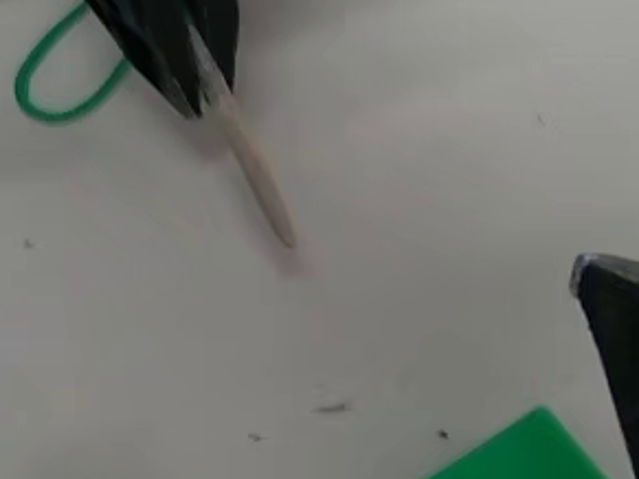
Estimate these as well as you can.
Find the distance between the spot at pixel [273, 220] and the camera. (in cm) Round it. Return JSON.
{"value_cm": 18}
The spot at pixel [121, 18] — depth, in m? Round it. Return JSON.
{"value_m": 0.16}
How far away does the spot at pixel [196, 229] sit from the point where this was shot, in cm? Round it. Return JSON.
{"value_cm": 19}
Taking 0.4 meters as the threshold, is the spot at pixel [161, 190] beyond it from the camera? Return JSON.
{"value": false}
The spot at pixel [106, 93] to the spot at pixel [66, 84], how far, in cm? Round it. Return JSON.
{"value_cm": 1}
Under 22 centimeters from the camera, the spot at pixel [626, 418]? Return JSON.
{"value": true}
